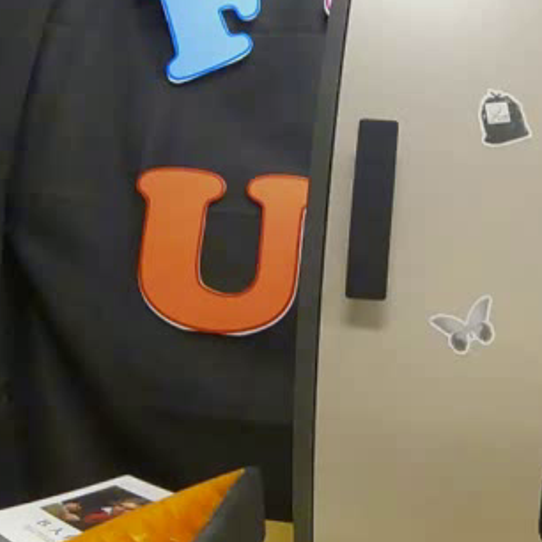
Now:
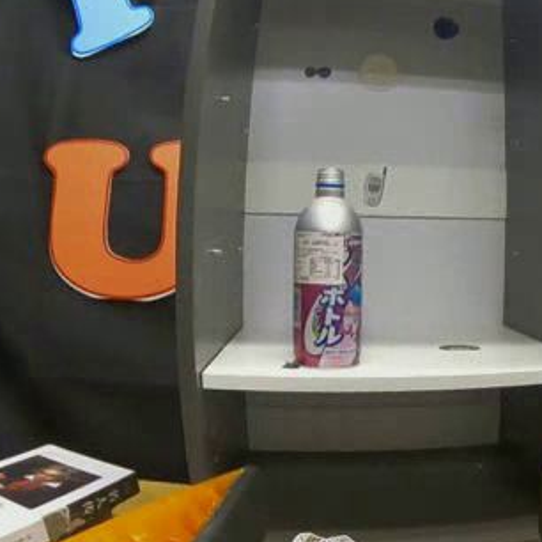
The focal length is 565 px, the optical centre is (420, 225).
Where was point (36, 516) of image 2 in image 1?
out of view
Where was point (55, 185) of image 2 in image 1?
[147, 211]
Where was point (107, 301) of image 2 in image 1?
[196, 334]
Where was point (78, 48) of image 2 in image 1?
[174, 73]
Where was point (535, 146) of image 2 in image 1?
out of view
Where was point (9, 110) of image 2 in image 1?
[100, 132]
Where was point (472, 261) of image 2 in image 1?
out of view
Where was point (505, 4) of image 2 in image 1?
out of view
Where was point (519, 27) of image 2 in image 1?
out of view
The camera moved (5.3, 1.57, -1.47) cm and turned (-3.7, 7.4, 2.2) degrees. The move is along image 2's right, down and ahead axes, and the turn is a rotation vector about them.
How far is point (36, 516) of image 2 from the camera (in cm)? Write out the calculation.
Same point in image 1: out of view, so can't triangulate
Estimated depth ≈ 41.9 cm
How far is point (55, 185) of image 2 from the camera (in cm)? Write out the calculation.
Same point in image 1: (147, 211)
Lens distortion: too large to triangulate
Estimated depth ≈ 81.1 cm
